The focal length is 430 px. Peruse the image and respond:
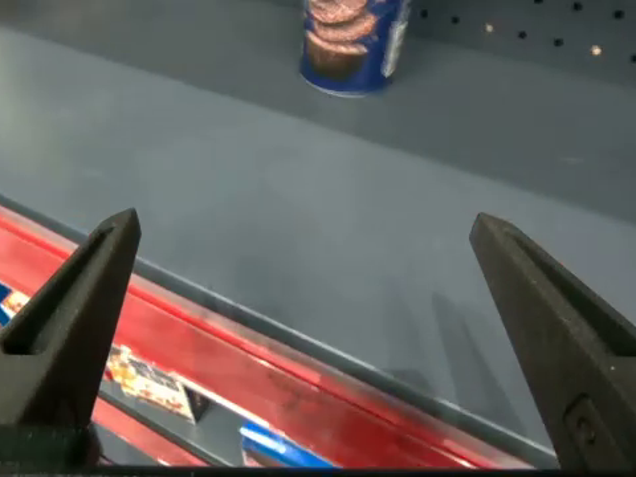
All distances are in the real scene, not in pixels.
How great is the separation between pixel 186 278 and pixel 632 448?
6.75 inches

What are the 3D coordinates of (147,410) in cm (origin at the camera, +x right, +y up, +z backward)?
(-20.6, -20.7, -50.8)

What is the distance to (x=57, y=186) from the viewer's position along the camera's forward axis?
219 millimetres

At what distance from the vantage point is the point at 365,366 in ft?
0.627

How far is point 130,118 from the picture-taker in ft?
0.843

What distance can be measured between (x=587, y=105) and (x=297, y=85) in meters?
0.203

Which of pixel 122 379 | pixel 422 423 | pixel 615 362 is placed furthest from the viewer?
pixel 122 379

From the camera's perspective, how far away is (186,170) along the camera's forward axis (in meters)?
0.241

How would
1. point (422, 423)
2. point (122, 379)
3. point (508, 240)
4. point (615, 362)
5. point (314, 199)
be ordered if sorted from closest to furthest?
point (615, 362) < point (508, 240) < point (422, 423) < point (314, 199) < point (122, 379)

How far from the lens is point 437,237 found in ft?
0.784

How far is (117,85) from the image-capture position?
273 mm

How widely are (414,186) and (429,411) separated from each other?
127mm

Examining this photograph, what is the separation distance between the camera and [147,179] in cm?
23.2

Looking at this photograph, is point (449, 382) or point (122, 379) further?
point (122, 379)

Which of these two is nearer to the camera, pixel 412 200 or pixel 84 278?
pixel 84 278

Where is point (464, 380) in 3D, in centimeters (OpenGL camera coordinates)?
(6.2, -6.1, -19.3)

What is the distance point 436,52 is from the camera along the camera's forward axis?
0.341 m

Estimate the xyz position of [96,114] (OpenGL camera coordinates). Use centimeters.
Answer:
(-13.6, 7.6, -25.4)

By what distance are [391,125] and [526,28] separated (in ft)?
0.461

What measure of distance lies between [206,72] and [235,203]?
11.9 cm

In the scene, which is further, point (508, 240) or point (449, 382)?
point (449, 382)

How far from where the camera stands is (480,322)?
8.35 inches

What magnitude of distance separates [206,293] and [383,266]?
0.089 metres
